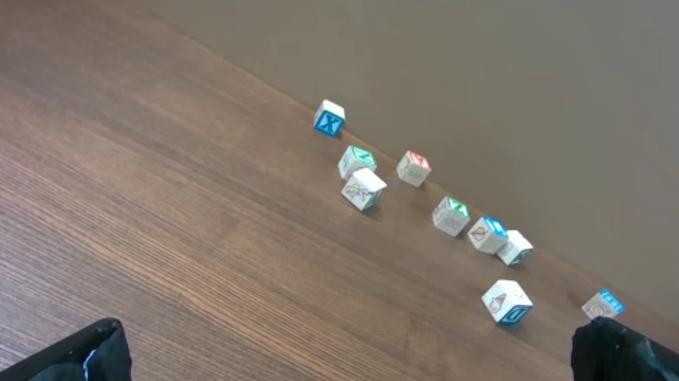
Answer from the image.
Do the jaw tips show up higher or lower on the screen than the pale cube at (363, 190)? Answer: Lower
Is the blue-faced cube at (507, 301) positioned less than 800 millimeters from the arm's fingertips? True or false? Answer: True
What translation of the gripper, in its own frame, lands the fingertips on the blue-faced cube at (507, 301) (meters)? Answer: 0.141 meters to the right; 0.230 meters down; 0.278 meters forward
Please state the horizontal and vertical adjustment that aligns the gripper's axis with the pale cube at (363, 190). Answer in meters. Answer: 0.003 meters to the right; 0.149 meters down
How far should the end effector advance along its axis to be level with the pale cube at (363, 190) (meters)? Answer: 0.351 meters
